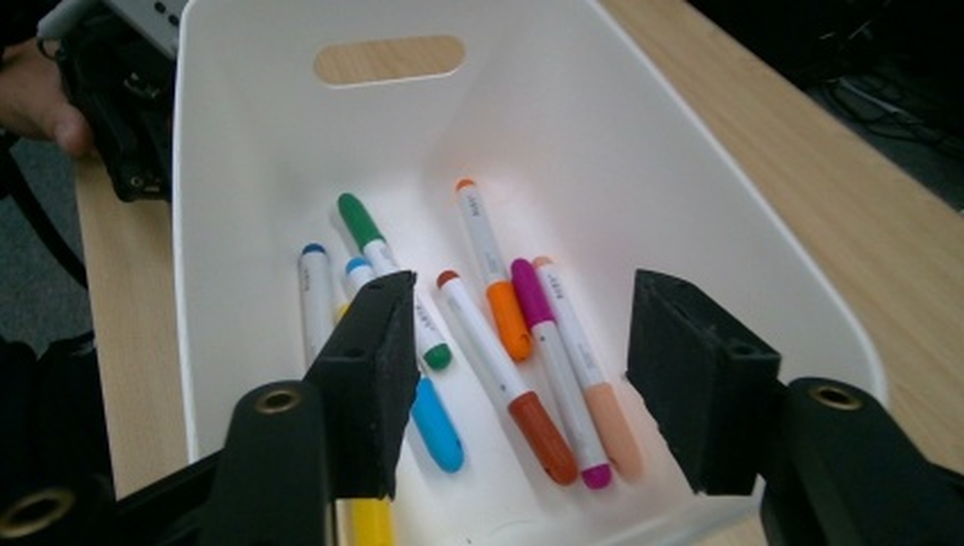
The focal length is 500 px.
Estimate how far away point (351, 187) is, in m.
0.321
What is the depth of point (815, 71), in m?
1.552
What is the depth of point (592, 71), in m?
0.244
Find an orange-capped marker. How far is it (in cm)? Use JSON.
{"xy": [533, 422], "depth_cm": 25.0}
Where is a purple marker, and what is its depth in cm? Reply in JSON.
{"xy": [537, 312], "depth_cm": 27.9}
